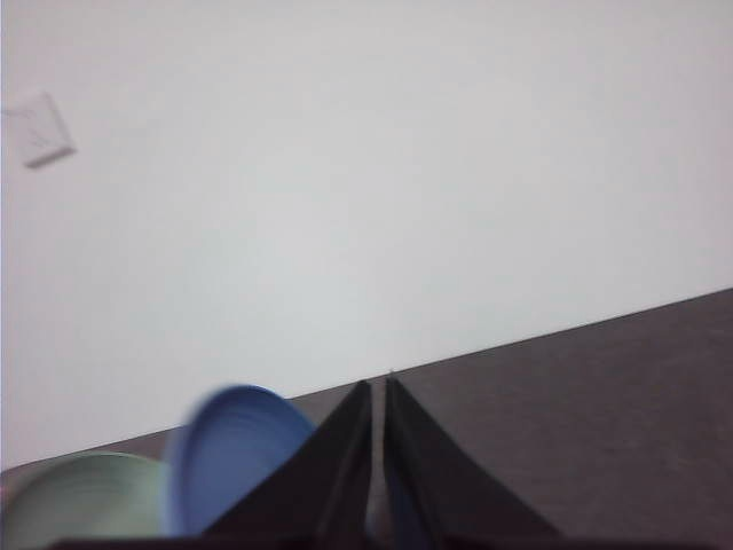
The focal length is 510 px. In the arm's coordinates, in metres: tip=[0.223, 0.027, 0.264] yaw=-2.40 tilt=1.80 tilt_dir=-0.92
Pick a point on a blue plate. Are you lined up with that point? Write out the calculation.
Blue plate: at (245, 430)
Where the gripper would land if lowered vertically: below the image
Gap right in the image: about -0.132 m
Gap up in the image: about 0.255 m
Image right, in the arm's axes = (cos(yaw), sin(yaw)) = (cos(-2.40), sin(-2.40)) = (-0.737, -0.675)
Image up, in the arm's axes = (-sin(yaw), cos(yaw)) = (0.675, -0.737)
Move = gap right * image right + gap up * image up = -0.132 * (-0.737, -0.675) + 0.255 * (0.675, -0.737) = (0.269, -0.099) m
Target = tip + move = (0.223, 0.027) + (0.269, -0.099) = (0.492, -0.072) m
Length of the move = sqrt(0.269^2 + (-0.099)^2) = 0.287 m
Lined up (within 0.02 m)? 0.287 >= 0.02, so no
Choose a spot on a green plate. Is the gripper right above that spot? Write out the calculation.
Green plate: at (89, 493)
Where the gripper would land if lowered vertically: below the image
Gap right in the image: about -0.280 m
Gap up in the image: about 0.279 m
Image right, in the arm's axes = (cos(yaw), sin(yaw)) = (cos(-2.40), sin(-2.40)) = (-0.737, -0.675)
Image up, in the arm's axes = (-sin(yaw), cos(yaw)) = (0.675, -0.737)
Move = gap right * image right + gap up * image up = -0.280 * (-0.737, -0.675) + 0.279 * (0.675, -0.737) = (0.395, -0.017) m
Target = tip + move = (0.223, 0.027) + (0.395, -0.017) = (0.618, 0.010) m
Length of the move = sqrt(0.395^2 + (-0.017)^2) = 0.395 m
Lined up (within 0.02 m)? 0.395 >= 0.02, so no
